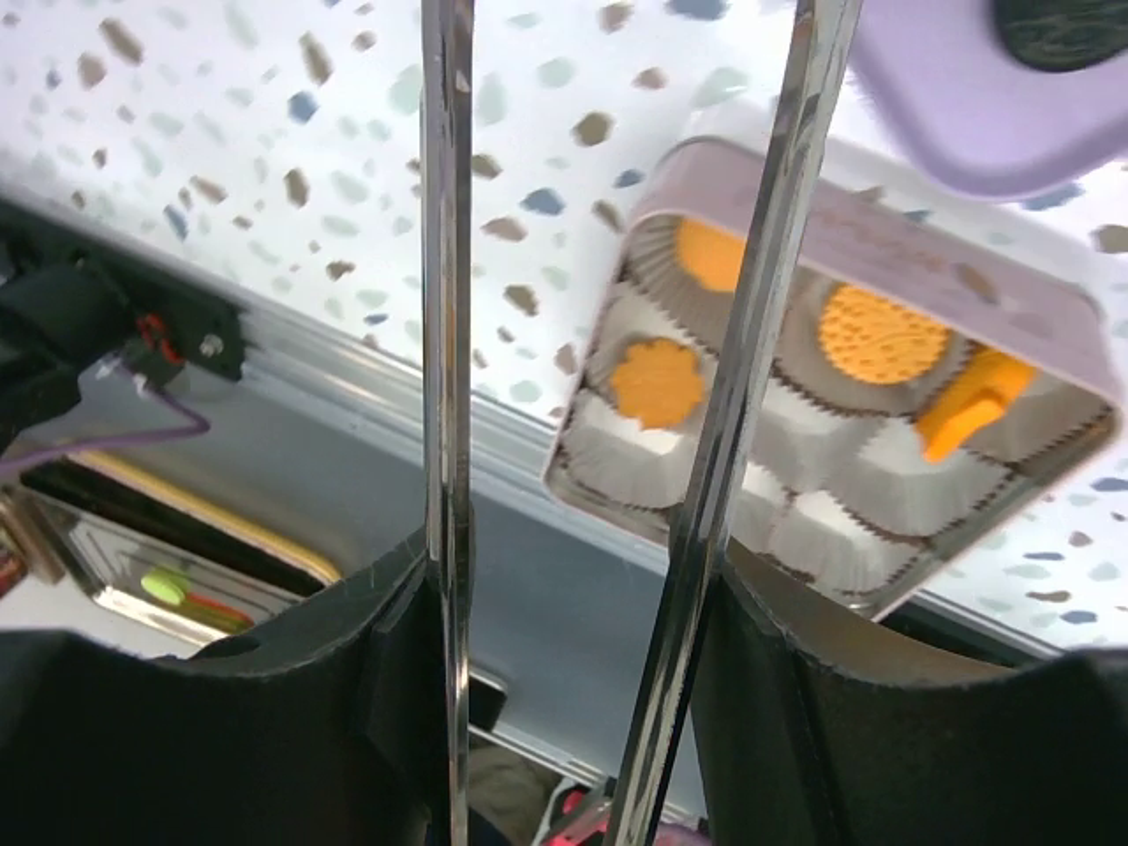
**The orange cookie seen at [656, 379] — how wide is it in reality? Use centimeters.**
Maybe 4 cm.

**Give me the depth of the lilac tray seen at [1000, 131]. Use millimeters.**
Approximately 224 mm.

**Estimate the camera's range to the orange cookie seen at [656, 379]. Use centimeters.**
Approximately 32 cm.

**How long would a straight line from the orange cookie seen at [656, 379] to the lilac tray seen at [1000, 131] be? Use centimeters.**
Roughly 16 cm.

